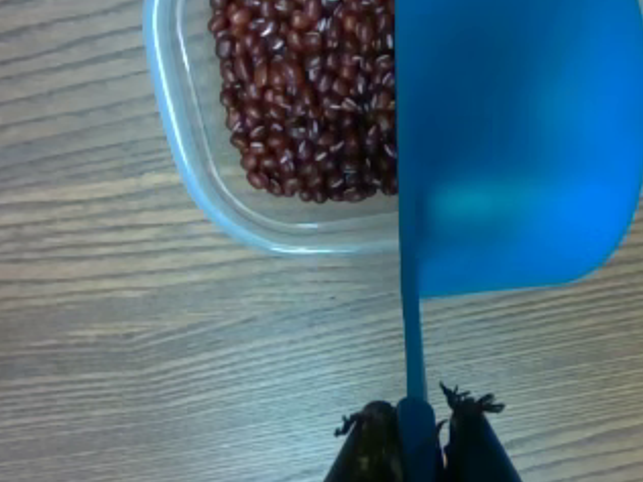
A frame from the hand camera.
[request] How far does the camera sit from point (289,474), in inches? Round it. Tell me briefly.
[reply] The z-distance from the camera to point (289,474) is 14 inches.
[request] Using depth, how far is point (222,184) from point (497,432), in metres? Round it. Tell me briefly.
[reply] The distance from point (222,184) to point (497,432) is 0.20 metres.
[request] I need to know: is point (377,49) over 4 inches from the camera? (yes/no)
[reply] yes
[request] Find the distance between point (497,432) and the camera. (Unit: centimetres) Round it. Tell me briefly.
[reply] The z-distance from the camera to point (497,432) is 33 centimetres.
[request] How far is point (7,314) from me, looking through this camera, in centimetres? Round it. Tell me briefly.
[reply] The camera sees point (7,314) at a depth of 33 centimetres.
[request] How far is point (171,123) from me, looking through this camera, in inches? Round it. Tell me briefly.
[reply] Point (171,123) sits 8 inches from the camera.
